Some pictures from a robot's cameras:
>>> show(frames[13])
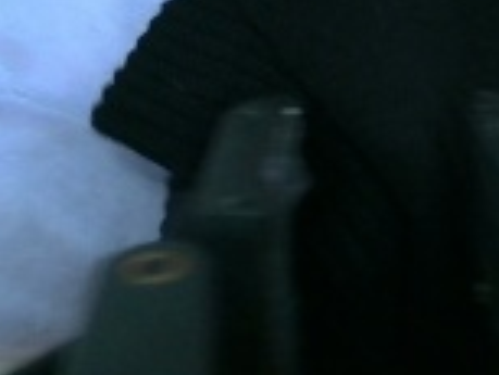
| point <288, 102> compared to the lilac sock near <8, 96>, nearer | point <288, 102> |
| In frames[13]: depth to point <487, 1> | 5 in |
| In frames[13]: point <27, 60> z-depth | 5 in |
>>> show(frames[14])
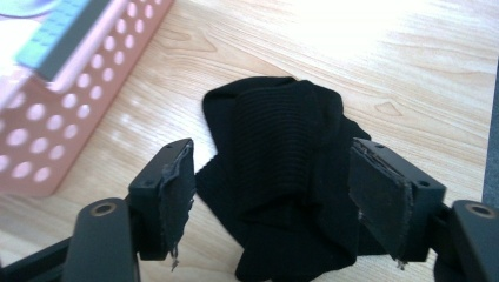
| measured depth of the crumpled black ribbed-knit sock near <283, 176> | 6 in |
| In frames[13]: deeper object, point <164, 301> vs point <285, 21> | point <285, 21> |
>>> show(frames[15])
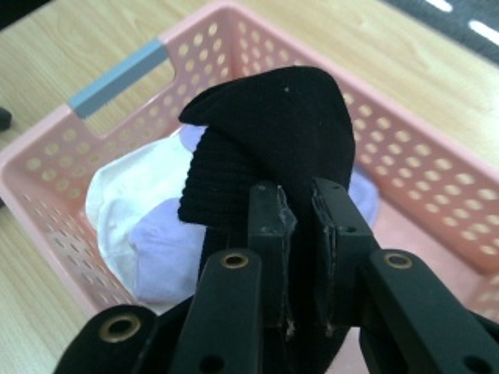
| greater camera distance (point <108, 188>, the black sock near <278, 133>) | point <108, 188> |
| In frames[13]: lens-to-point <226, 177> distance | 3 in |
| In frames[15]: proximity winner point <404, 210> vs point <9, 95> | point <404, 210> |
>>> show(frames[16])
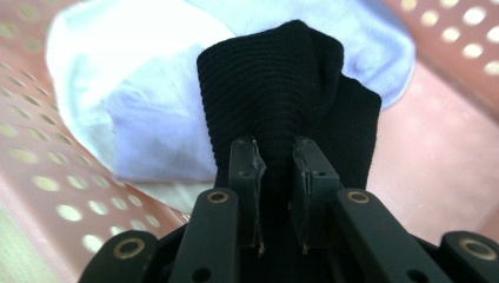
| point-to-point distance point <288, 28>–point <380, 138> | 4 in |
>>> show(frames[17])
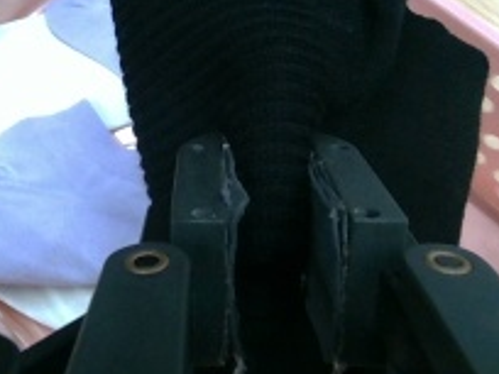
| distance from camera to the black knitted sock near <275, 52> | 4 in |
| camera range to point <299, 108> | 4 in |
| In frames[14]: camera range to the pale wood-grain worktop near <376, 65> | 8 in |
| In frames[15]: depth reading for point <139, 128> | 11 in |
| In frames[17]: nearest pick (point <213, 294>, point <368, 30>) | point <213, 294> |
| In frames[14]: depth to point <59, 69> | 5 in |
